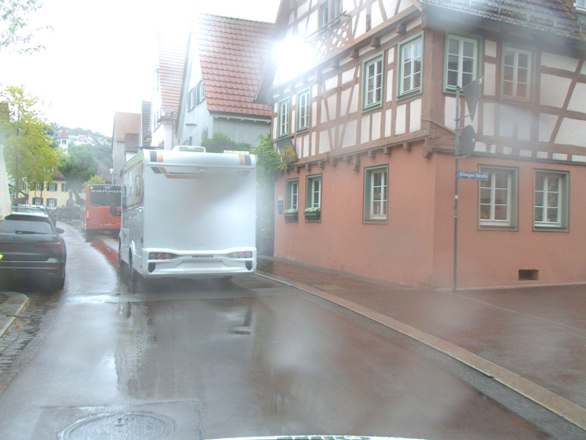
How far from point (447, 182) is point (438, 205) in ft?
1.65

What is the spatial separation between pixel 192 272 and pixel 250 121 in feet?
58.2

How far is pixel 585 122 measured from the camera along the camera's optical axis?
13.7 meters

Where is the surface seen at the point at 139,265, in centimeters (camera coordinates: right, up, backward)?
(-314, -88, -1207)

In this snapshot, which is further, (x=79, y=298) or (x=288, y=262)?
(x=288, y=262)

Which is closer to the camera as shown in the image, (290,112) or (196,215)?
(196,215)

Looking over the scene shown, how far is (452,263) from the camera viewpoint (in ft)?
39.8

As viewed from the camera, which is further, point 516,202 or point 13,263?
point 516,202

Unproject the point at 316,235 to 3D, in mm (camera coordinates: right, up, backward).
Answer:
(689, -416, -17155)

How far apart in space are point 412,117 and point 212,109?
15.9m

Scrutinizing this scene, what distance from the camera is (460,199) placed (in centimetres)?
1210

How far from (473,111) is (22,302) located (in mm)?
8993

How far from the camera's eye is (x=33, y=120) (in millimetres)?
23296

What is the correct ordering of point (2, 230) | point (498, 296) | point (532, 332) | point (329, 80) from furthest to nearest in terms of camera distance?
point (329, 80) → point (498, 296) → point (2, 230) → point (532, 332)

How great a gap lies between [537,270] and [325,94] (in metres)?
7.22

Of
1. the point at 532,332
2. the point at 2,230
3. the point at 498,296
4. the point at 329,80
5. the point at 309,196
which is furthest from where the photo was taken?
the point at 309,196

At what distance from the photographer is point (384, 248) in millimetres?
13839

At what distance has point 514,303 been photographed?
10.4 metres

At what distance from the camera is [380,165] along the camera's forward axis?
551 inches

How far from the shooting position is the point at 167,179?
1089 centimetres

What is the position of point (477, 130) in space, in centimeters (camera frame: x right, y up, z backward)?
(389, 180, -1248)

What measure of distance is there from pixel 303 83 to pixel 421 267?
7667 millimetres

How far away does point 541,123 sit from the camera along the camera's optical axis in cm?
1321
